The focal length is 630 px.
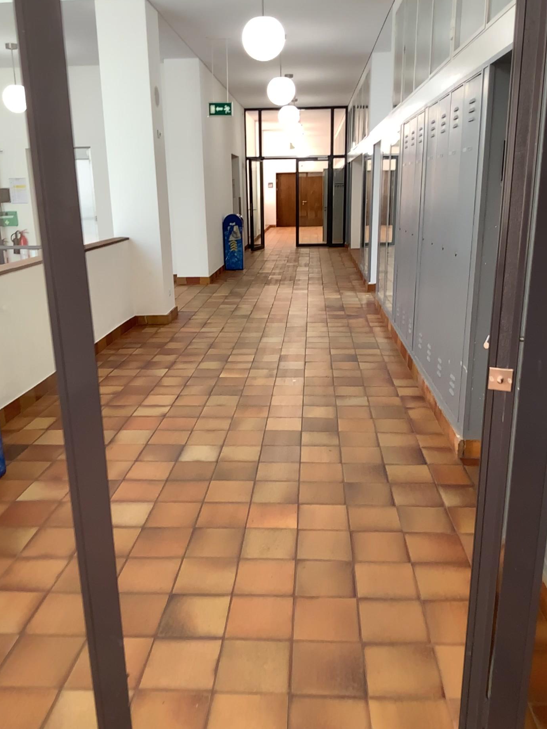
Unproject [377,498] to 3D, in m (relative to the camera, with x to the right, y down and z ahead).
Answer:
(0.54, 0.70, 3.28)

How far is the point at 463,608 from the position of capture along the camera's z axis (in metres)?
2.40

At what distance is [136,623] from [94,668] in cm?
86

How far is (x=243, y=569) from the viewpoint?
8.81 ft

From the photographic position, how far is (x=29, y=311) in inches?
188

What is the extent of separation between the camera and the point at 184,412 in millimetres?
4537

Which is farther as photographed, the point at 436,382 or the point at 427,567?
the point at 436,382

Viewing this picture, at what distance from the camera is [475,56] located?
11.3ft

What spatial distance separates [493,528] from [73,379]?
98 cm

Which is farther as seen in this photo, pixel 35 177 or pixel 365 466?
pixel 365 466

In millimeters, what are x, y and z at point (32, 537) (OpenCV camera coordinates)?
(-1132, 812, 2970)

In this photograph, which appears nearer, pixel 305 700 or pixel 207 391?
pixel 305 700

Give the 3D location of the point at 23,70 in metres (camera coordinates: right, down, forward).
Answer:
(-0.47, -0.56, 1.20)

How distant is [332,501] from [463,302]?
1442mm

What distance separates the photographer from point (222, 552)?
282cm

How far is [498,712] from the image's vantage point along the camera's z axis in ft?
5.29

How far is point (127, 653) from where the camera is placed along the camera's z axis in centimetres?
221

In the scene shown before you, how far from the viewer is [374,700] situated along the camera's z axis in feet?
6.54

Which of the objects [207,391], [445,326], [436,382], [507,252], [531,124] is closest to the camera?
[531,124]

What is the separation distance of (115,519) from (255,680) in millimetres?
1314

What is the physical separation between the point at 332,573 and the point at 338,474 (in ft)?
3.11

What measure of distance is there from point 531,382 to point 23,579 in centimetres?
226

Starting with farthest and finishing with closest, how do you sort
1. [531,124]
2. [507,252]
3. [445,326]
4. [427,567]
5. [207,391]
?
[207,391], [445,326], [427,567], [507,252], [531,124]
